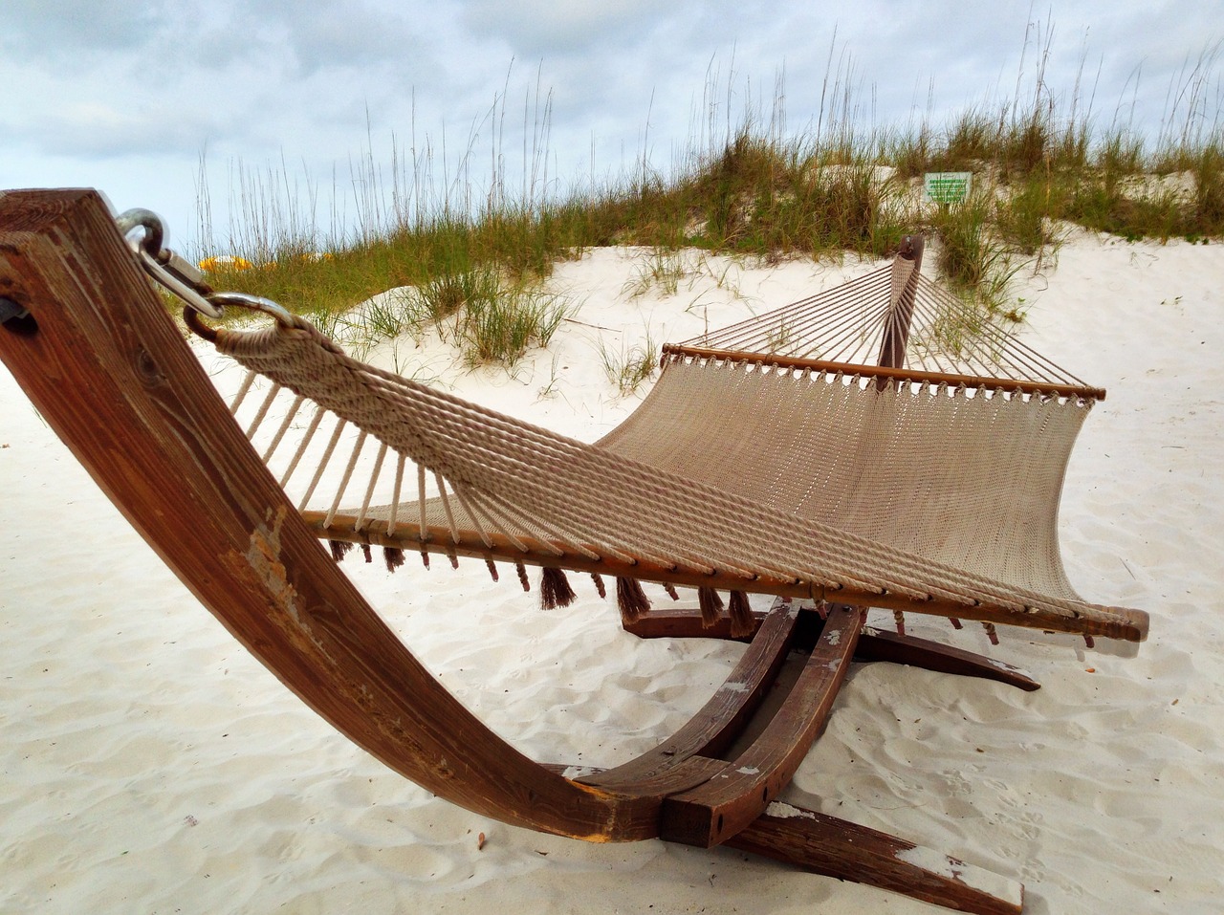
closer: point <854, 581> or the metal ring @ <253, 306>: metal ring @ <253, 306>
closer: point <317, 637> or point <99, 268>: point <99, 268>
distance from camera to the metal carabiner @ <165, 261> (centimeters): 77.7
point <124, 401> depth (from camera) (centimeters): 71.2
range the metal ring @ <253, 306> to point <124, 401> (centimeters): 15.3
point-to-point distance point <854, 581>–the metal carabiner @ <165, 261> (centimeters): 71.4
